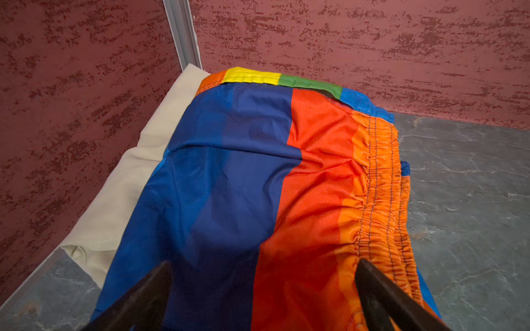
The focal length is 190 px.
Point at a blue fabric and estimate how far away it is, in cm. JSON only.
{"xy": [203, 218], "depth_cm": 16.1}
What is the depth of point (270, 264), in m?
0.145
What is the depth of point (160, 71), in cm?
36.4
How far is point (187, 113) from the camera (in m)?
0.215
